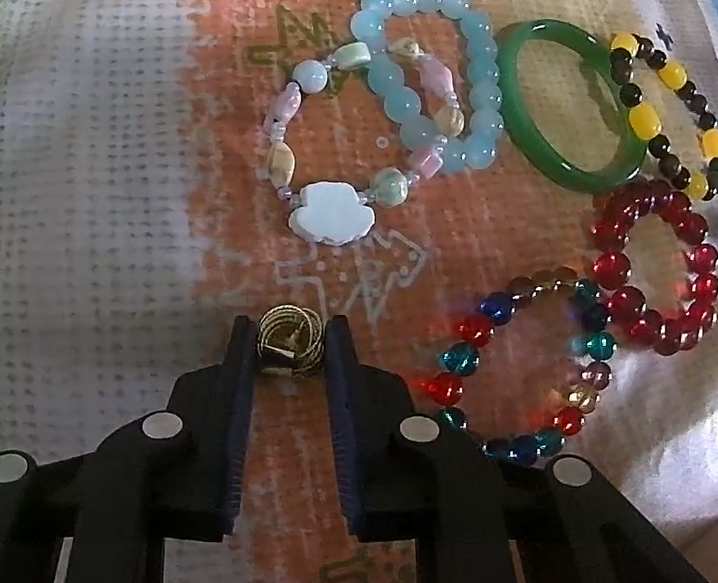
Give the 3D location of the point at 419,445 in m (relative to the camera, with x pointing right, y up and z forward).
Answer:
(0.010, -0.025, 0.080)

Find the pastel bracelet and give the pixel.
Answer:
(347, 155)

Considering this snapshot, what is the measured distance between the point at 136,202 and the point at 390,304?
0.236 feet

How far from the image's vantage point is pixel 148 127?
12.3 cm

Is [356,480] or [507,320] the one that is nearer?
[356,480]

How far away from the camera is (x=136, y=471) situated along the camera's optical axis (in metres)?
0.069

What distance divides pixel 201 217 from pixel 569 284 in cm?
11.2

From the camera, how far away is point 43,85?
4.51 inches

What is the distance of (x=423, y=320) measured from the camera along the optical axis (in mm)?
137

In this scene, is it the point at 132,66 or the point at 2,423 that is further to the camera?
the point at 132,66

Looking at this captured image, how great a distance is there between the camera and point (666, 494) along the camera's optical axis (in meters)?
0.148

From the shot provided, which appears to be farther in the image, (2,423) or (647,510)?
(647,510)

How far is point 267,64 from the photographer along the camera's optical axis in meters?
0.137

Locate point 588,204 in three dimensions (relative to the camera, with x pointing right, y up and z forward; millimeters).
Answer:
(82, 28, 163)

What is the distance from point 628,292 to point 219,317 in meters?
0.131

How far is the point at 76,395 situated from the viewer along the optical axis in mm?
105

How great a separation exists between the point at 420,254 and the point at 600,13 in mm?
156

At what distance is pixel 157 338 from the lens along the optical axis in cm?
11.4
